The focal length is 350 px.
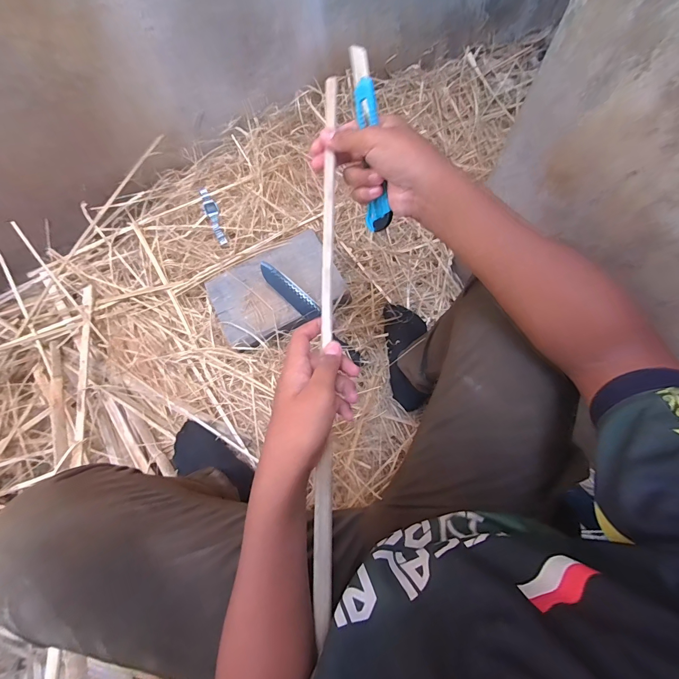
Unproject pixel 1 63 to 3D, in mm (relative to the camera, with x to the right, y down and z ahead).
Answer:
(-578, -473, 602)

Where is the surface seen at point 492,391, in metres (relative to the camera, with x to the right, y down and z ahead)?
(0.170, 0.058, 0.391)

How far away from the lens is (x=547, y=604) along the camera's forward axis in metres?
0.23

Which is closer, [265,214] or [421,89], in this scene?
[265,214]

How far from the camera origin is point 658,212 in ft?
1.29

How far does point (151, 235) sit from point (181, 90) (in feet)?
1.06

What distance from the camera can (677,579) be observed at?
0.20 meters

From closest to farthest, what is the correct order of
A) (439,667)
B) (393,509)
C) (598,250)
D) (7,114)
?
(439,667) < (393,509) < (598,250) < (7,114)

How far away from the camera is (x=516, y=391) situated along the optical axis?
376mm

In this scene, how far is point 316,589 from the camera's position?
0.34 m

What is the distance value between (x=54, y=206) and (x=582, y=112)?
104.5cm

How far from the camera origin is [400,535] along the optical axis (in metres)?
0.34

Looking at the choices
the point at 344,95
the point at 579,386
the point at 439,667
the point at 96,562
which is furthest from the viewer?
the point at 344,95

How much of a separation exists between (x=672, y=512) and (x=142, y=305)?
0.92 metres

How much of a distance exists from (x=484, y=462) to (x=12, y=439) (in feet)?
3.06

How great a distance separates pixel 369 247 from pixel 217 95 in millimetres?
502

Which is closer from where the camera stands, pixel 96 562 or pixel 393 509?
pixel 96 562

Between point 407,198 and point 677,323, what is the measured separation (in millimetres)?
376

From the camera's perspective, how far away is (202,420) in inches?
29.65

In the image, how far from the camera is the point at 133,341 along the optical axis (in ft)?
2.67

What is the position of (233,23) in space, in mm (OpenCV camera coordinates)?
(-217, -647, 720)

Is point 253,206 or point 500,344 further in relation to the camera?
point 253,206

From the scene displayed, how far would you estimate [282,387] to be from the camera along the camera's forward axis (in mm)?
321
